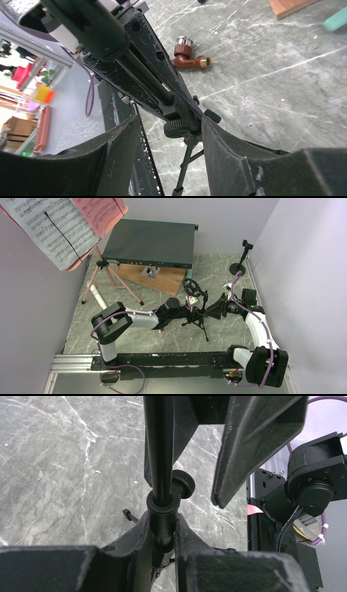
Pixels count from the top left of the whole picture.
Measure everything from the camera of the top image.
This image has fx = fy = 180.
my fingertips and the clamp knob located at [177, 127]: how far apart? 0.5 inches.
